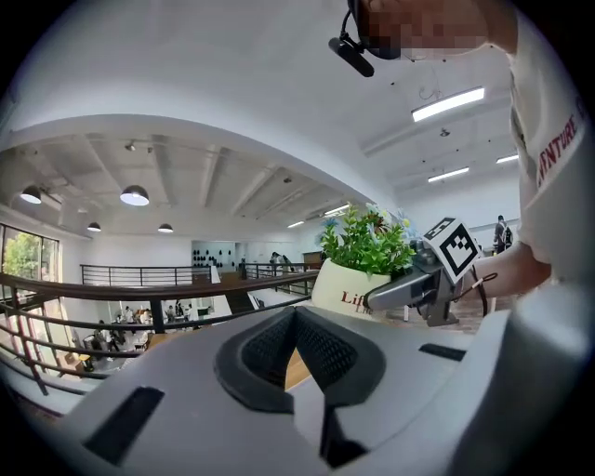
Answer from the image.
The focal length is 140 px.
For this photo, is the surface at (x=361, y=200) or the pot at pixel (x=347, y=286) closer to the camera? The pot at pixel (x=347, y=286).
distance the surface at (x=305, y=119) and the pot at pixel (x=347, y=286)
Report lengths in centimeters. 223.5 cm.
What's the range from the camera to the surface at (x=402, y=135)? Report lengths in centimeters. 206.5 cm.
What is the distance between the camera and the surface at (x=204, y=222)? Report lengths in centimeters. 510.6 cm.
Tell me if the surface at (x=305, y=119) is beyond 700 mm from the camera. Yep.
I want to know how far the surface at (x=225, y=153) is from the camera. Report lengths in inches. 112.6 in.
